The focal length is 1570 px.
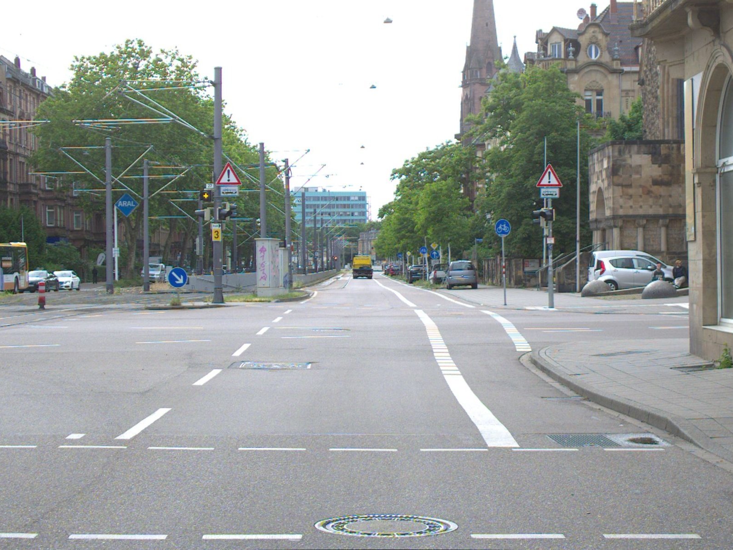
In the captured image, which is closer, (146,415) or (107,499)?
(107,499)

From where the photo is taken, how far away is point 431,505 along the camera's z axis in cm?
942

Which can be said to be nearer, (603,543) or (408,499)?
(603,543)

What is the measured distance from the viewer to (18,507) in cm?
920

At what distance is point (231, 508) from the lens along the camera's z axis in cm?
931

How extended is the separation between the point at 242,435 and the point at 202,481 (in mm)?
2961

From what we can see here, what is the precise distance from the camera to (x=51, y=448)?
12178 mm

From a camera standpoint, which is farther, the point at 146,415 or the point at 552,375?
the point at 552,375

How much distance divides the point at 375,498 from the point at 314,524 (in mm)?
990

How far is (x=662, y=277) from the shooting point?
63.8 m

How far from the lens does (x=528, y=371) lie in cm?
2220

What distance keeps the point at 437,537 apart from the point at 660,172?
65.0 m

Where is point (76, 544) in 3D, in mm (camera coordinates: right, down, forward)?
(-1505, 1387, 8159)

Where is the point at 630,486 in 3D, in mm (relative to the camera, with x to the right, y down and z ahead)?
(1734, 1383, 10320)

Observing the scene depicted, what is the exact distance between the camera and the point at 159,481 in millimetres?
10444

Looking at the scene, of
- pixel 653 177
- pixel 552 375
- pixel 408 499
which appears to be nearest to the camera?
pixel 408 499

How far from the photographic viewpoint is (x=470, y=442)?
1296cm

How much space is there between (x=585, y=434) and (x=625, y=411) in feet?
9.43

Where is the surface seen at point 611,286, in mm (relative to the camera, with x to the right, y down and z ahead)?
(9719, 446, 62114)

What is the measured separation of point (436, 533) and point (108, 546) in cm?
177

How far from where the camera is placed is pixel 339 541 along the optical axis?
8205 mm

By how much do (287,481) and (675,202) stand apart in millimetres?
63223

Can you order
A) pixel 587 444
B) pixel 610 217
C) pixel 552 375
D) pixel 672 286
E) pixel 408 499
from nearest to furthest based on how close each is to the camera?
pixel 408 499 → pixel 587 444 → pixel 552 375 → pixel 672 286 → pixel 610 217
